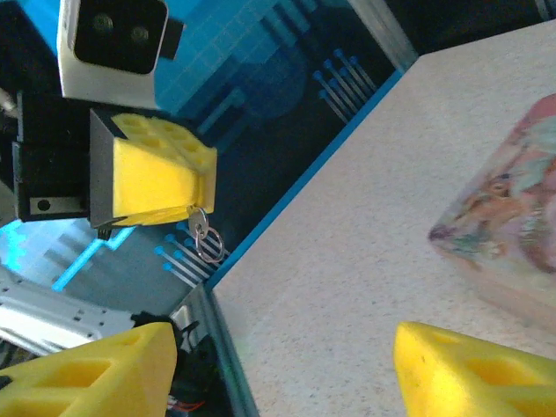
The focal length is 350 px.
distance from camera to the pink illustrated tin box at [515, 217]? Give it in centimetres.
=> 24.8 cm
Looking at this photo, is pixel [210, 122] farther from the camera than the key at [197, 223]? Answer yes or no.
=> yes
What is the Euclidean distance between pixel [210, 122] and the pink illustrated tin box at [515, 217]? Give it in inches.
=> 24.8 in
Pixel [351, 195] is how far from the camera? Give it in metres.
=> 0.601 m
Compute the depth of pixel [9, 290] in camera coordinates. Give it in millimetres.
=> 414 mm
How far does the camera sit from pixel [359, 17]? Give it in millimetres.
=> 807 mm
